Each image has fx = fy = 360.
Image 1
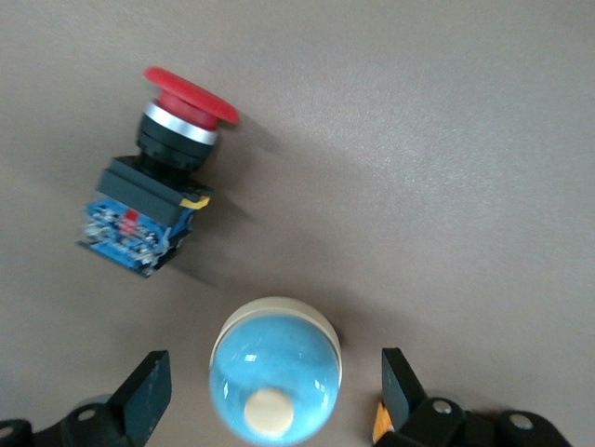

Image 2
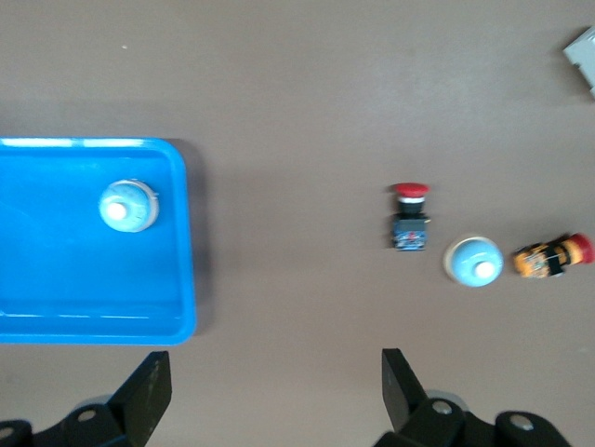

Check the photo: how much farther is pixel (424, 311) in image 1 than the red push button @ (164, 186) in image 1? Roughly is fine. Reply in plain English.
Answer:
Along the viewing axis, pixel (424, 311) in image 1 lies beyond the red push button @ (164, 186) in image 1 by 4cm.
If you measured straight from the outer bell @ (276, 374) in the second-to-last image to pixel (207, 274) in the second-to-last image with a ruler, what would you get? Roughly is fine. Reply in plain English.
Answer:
As the crow flies, the outer bell @ (276, 374) in the second-to-last image to pixel (207, 274) in the second-to-last image is 6cm.
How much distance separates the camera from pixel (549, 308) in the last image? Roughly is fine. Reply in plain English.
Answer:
Pixel (549, 308) in the last image lies at roughly 47cm from the camera.
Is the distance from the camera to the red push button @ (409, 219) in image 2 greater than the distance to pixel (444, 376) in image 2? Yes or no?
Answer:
No
